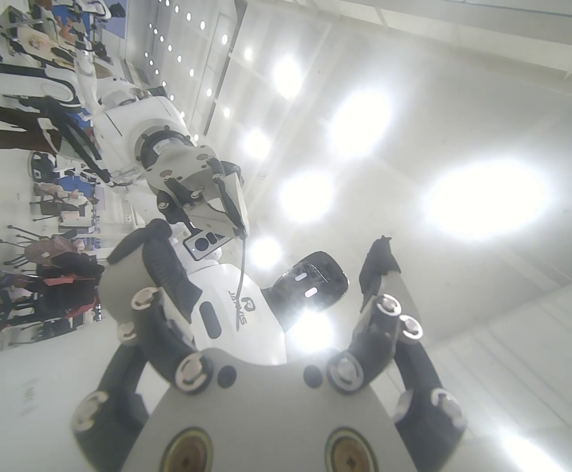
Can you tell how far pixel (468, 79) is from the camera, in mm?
3531 mm.
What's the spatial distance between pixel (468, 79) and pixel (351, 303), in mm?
5116 mm.
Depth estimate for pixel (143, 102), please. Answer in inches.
9.8 in.
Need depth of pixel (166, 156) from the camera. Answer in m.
0.192 m.
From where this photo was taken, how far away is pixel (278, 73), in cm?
549.0 cm.
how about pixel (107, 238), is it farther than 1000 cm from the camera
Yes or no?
No.
